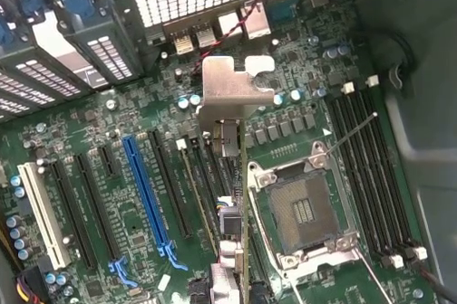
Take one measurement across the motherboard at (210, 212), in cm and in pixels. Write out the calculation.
True size: about 30.6 cm
Edges: (39, 265), (397, 156)
Apparent size = sqrt((397 - 39)^2 + (265 - 156)^2) = 374 px
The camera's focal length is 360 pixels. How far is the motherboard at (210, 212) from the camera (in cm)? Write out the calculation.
Distance from the camera = focal length * true size / apparent size = 360 * 30.6 / 374 = 29.5 cm
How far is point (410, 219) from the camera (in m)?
0.30
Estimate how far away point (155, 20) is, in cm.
23.9
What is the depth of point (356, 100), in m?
0.29
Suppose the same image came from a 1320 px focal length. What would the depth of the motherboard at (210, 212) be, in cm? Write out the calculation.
Distance from the camera = focal length * true size / apparent size = 1320 * 30.6 / 374 = 108.0 cm
